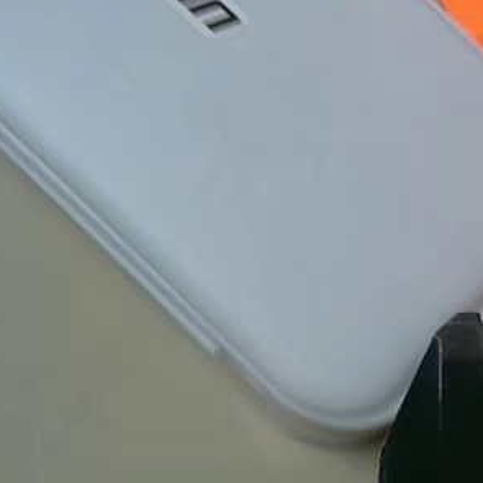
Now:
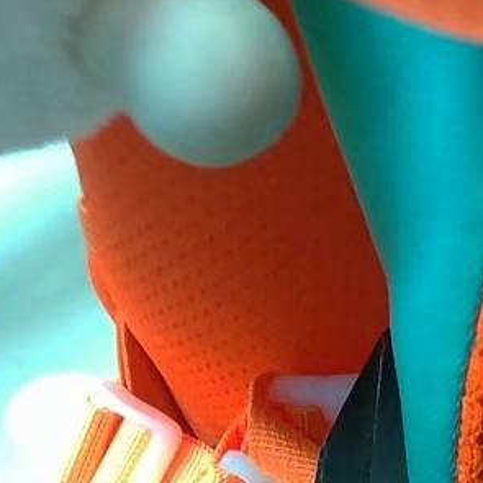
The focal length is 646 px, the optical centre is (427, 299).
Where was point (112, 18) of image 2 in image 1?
out of view
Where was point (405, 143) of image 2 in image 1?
out of view
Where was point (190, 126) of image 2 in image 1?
out of view
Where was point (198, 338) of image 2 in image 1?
out of view
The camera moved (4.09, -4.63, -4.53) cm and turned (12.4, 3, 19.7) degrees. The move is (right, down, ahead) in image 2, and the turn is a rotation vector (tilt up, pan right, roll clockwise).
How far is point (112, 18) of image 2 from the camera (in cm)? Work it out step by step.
Match in image 1: out of view, so can't triangulate
Depth ≈ 6.2 cm
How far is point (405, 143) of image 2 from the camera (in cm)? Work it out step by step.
Match in image 1: out of view, so can't triangulate
Depth ≈ 6.0 cm
